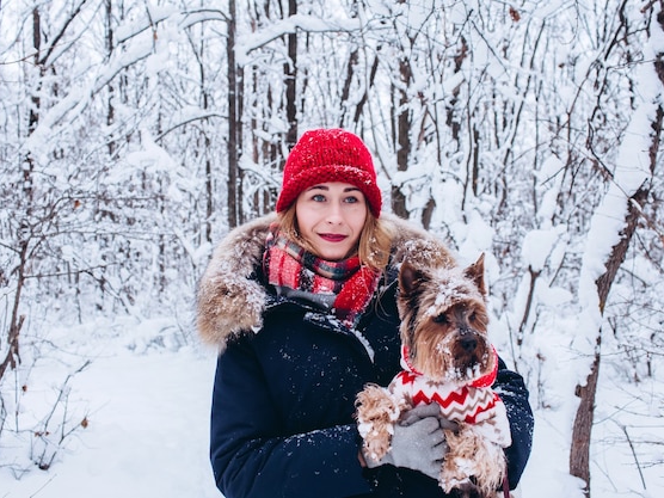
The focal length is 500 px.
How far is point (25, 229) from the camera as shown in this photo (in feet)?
16.4

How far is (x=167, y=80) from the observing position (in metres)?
10.3

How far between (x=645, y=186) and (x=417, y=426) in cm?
302

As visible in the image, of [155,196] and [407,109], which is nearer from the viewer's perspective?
[155,196]

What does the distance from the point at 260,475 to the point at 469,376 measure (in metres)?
0.83

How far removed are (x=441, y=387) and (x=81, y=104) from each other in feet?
19.6

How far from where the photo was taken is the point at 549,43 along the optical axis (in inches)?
391

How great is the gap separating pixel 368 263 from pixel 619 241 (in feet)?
8.76

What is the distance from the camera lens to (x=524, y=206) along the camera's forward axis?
1404 centimetres

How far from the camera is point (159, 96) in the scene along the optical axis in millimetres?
8281

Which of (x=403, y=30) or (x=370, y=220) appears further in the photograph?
(x=403, y=30)

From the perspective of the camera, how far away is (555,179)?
6.70 metres

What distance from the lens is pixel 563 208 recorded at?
8.98m

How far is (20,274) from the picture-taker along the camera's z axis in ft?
13.3

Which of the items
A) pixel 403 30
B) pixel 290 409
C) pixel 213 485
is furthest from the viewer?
pixel 403 30

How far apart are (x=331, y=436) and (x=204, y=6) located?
26.1 feet

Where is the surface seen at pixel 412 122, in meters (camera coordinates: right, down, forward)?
(1.30, -2.04, 8.03)

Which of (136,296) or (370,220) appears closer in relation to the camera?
(370,220)

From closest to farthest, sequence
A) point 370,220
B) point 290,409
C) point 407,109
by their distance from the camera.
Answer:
point 290,409
point 370,220
point 407,109

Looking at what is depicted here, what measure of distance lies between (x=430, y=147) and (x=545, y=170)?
160cm

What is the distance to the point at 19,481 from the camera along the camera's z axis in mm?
4132

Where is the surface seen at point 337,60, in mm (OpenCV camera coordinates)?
(125, -4416, 11657)

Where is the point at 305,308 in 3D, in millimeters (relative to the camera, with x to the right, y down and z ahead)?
(-103, 228, 1904)
